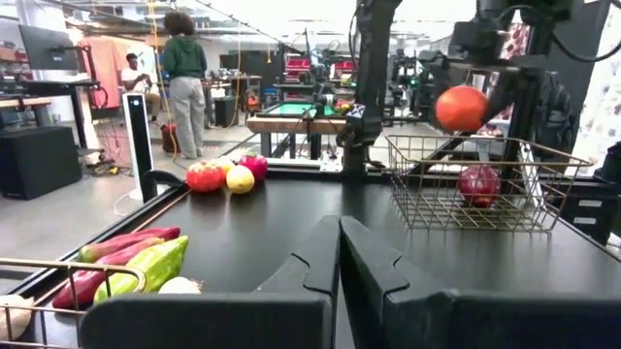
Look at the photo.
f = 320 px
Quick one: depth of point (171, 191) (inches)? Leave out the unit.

25.2

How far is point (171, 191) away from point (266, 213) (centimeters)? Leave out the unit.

21.8

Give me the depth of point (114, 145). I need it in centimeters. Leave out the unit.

405.5

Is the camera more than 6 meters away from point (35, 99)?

nope

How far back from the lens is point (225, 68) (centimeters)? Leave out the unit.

517.9

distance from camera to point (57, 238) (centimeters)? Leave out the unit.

220.0

